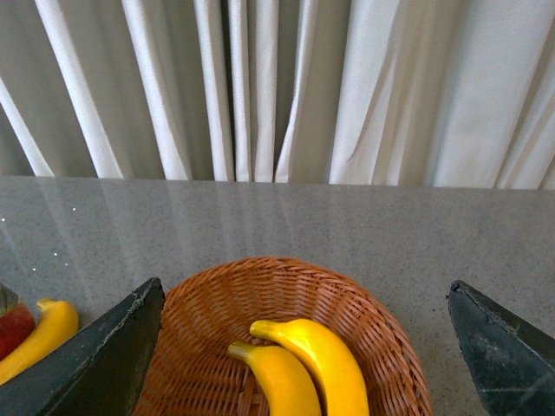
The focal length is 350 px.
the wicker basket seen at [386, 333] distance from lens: 288 mm
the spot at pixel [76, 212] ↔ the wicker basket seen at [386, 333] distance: 506 mm
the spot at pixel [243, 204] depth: 570 mm
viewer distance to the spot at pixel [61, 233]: 511 mm
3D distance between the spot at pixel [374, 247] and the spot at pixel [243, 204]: 221 mm
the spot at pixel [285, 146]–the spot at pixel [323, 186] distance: 99 mm
